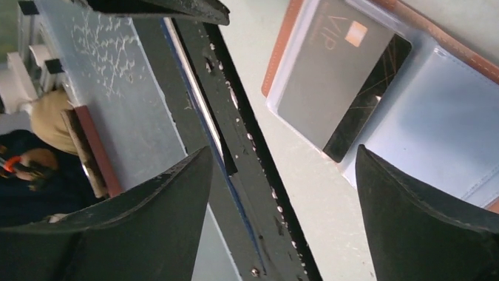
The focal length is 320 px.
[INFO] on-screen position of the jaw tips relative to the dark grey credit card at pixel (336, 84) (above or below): below
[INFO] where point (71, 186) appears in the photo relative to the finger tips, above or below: below
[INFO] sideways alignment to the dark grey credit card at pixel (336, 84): 0.029 m to the right
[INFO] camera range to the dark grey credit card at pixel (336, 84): 0.175 m
